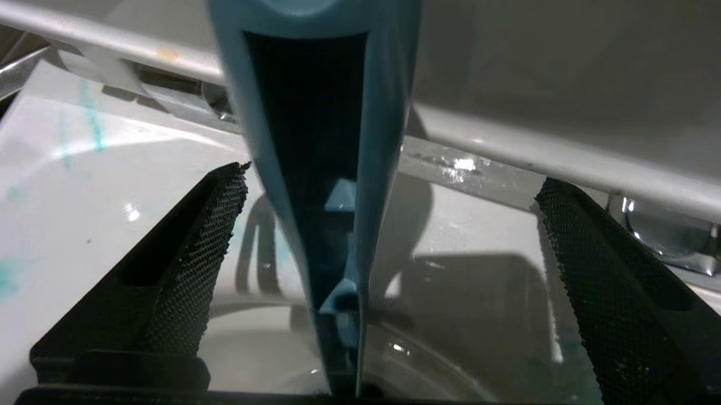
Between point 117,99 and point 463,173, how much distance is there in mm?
163

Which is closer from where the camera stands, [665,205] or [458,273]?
[665,205]

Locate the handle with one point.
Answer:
(323, 133)

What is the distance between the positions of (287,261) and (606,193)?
0.349 feet

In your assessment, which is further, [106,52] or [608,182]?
[106,52]

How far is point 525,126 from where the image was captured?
96mm

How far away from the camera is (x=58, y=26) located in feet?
0.466

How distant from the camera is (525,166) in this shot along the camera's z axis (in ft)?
0.342

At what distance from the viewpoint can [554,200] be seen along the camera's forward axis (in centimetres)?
11.5

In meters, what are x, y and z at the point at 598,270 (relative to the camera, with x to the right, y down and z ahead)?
(0.056, 0.016, 0.092)

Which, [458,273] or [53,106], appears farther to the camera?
[53,106]

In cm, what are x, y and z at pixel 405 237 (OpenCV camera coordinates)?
(1.6, 1.3, 14.1)

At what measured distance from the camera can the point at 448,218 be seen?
5.54 inches

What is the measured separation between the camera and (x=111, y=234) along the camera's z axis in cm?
15.8

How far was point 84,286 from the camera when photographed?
0.152 metres

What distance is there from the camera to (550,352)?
0.124 m

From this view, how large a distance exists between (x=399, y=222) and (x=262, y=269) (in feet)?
0.179

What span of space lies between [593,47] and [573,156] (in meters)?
0.033
